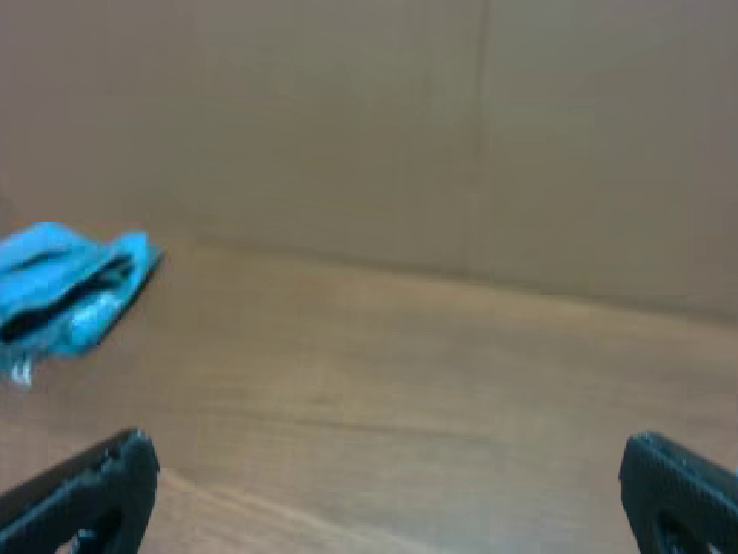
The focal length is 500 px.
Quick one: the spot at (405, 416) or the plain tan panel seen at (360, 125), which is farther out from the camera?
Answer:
plain tan panel seen at (360, 125)
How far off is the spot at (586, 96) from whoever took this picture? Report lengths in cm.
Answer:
52.2
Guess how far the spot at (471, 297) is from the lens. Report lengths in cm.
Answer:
65.7
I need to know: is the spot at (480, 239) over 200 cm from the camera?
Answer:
no
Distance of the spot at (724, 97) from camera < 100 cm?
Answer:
yes
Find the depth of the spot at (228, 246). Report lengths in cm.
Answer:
79.0
